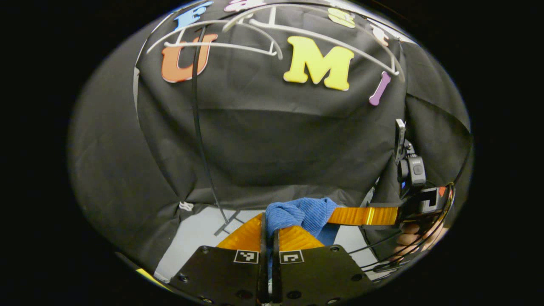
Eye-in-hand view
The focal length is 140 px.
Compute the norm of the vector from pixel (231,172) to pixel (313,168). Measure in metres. 0.464 m
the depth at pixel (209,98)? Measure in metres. 0.483 m
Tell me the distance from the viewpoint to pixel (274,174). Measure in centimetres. 75.0 cm
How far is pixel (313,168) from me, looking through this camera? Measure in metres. 0.758 m
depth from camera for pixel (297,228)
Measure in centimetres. 10.6 cm
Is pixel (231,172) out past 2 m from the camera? no
